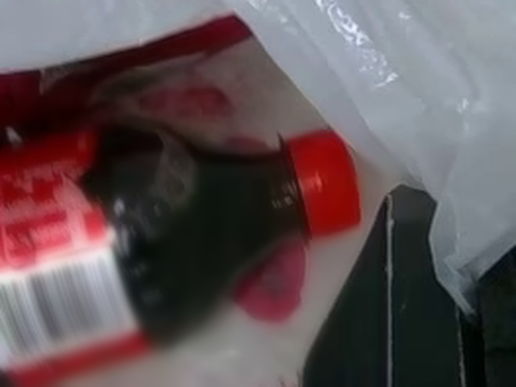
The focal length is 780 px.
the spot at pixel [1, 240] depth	180 mm
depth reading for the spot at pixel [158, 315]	186 mm
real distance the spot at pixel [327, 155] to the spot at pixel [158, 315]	55 mm
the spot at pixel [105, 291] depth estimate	181 mm
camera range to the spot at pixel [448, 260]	69 mm
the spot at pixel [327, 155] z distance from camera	196 mm
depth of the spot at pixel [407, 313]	66 mm
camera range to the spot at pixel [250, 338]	208 mm
